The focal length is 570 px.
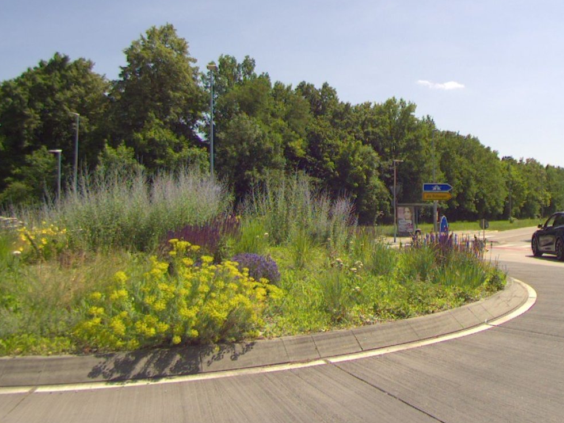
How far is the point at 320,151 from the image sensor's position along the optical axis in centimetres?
6036

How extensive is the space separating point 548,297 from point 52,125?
54.3 metres

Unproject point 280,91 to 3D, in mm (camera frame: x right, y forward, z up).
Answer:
(-60, 60844, 12393)

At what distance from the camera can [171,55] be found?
50.4 metres

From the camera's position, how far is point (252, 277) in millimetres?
6796

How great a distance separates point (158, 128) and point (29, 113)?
13529mm

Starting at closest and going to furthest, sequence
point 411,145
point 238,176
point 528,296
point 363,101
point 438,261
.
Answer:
point 528,296 → point 438,261 → point 238,176 → point 411,145 → point 363,101

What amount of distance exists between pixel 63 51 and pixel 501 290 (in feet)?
193

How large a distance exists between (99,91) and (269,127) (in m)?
15.5

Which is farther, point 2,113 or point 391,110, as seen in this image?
point 391,110

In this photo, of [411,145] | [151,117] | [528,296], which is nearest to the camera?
[528,296]

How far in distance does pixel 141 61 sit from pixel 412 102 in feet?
117

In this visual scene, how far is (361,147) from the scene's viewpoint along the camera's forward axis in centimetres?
5767

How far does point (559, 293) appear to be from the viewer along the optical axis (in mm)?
8459

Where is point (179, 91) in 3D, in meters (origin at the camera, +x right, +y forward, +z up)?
(-9.12, 51.73, 10.35)

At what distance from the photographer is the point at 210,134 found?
5083 centimetres

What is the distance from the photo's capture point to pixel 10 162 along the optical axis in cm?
5360

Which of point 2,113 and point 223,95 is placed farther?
point 2,113

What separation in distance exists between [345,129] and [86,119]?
87.0 feet

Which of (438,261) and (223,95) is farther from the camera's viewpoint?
(223,95)

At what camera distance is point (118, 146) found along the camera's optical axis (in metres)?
46.2

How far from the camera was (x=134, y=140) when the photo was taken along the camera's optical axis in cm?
5025

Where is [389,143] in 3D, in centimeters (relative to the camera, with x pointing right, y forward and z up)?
(1383, 7102, 833)
